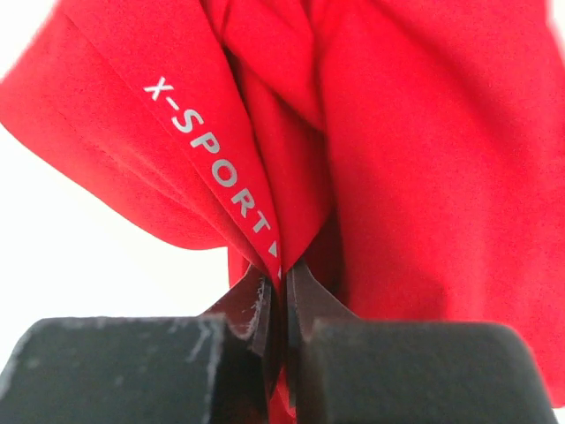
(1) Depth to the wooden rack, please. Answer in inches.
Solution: I can't spot any wooden rack.
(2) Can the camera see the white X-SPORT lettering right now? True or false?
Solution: true
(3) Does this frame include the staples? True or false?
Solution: false
